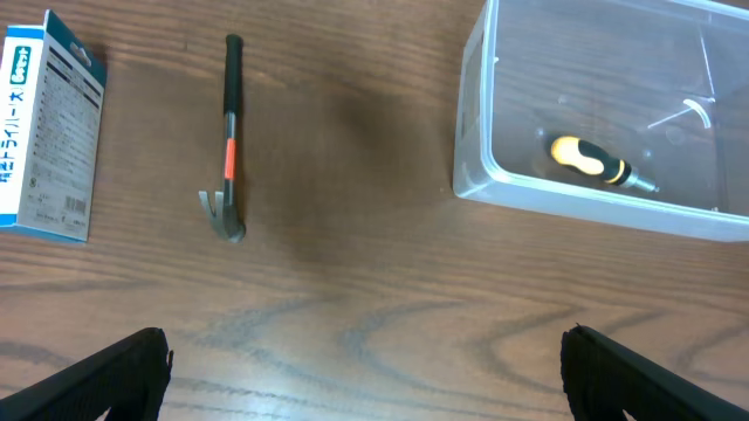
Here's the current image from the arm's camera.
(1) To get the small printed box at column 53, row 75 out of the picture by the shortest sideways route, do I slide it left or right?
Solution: Left.
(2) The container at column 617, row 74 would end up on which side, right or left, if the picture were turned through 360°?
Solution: Right.
